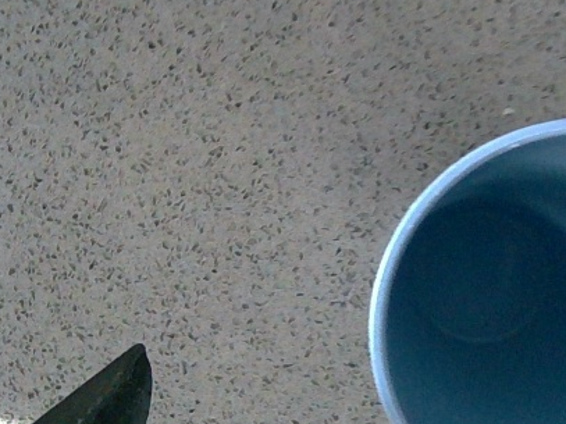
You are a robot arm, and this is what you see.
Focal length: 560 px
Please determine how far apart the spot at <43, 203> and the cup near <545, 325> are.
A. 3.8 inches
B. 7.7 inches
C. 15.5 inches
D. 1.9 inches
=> B
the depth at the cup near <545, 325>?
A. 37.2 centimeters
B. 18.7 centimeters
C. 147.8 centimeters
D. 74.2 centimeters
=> B
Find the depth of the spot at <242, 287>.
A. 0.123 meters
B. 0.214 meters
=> B
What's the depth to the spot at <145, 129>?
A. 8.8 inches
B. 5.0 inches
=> A
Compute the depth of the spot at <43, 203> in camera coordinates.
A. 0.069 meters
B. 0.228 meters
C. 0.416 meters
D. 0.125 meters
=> B
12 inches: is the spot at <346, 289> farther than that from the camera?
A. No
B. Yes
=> A
